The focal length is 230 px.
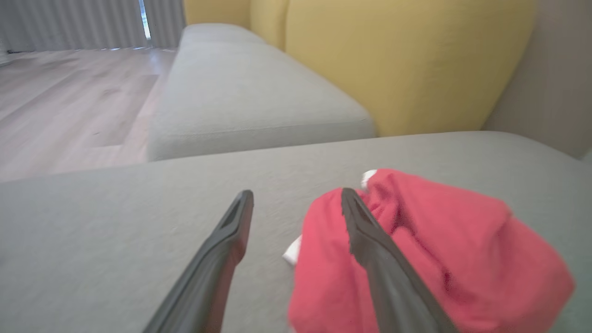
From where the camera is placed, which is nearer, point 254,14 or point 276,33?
point 276,33

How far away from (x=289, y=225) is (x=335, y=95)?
0.519m

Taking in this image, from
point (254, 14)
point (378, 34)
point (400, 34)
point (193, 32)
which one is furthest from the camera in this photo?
point (254, 14)

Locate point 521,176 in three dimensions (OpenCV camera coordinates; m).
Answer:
(0.338, 0.000, 0.327)

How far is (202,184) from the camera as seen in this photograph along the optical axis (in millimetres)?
267

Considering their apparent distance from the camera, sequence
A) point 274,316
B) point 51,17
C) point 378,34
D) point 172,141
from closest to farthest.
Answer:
1. point 274,316
2. point 172,141
3. point 378,34
4. point 51,17

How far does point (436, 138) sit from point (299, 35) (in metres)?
0.960

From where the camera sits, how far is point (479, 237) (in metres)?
0.123

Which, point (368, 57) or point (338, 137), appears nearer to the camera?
point (338, 137)

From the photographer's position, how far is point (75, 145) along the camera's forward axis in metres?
0.971

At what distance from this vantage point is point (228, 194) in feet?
0.825

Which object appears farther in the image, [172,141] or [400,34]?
[400,34]

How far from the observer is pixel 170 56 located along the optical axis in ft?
8.197

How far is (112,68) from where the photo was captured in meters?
1.979

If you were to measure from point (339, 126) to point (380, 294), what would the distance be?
51.9cm

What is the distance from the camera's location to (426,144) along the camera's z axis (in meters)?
0.398

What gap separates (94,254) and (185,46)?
1.324 meters

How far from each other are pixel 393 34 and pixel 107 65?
2.589 meters

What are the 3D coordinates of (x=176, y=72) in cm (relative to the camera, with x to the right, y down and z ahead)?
(-40.1, -35.0, 74.8)

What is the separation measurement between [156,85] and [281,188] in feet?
6.164

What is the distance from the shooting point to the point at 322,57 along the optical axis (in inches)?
36.35

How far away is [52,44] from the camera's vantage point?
2457 mm

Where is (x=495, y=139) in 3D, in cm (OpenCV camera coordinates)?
(41.9, -7.8, 46.3)
